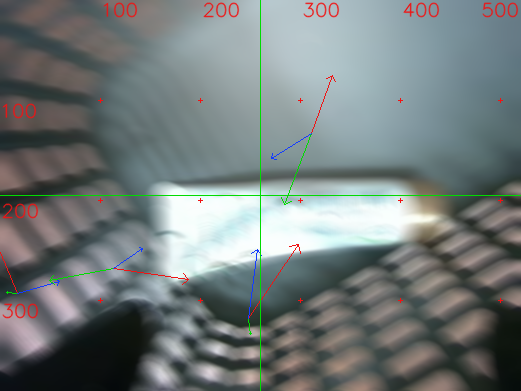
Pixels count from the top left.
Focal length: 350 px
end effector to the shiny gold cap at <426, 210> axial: 5.9 inches
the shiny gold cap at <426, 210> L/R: right
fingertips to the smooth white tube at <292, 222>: 6.2 inches
